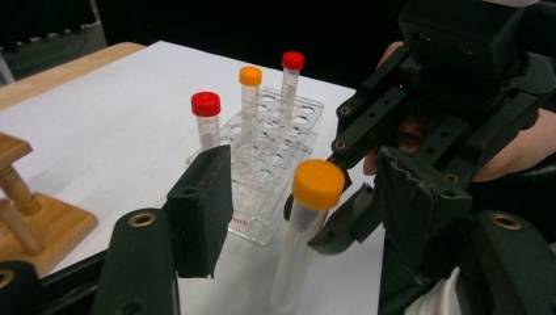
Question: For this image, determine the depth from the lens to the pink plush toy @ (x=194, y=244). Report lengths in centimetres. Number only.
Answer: not in view

